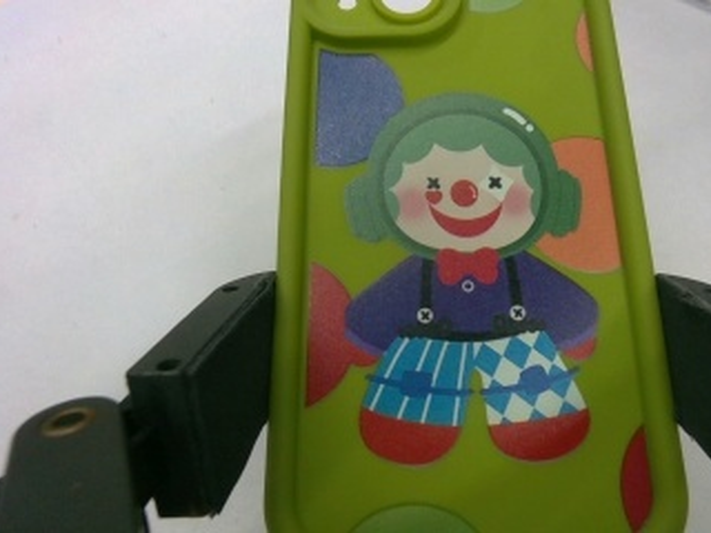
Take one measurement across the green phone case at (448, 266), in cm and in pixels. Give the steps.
Actual size ≈ 6.9 cm
Edge pixels: (281, 266), (649, 266)
Apparent size = 649 - 281 = 368 px
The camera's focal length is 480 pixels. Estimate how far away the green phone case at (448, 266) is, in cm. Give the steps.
Depth = focal length * actual size / apparent size = 480 * 6.9 / 368 = 9.0 cm
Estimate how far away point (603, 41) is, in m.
0.10
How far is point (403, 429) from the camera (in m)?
0.09
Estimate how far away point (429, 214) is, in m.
0.09
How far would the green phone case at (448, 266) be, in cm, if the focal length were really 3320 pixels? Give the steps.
Depth = focal length * actual size / apparent size = 3320 * 6.9 / 368 = 62.2 cm
